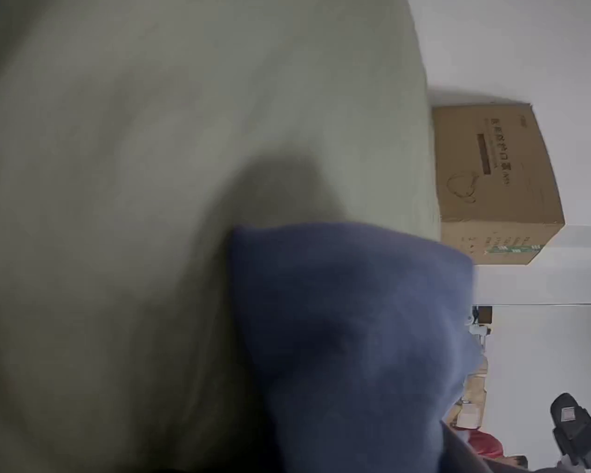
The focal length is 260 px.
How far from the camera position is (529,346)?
1.565 meters

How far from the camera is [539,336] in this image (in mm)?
1549

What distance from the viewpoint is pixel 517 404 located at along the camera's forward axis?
1.393 metres

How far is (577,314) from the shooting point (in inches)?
55.49

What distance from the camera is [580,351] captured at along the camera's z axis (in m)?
1.270

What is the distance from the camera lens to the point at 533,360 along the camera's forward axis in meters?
1.494

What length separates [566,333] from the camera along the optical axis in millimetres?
1412

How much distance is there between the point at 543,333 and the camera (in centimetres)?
153.8
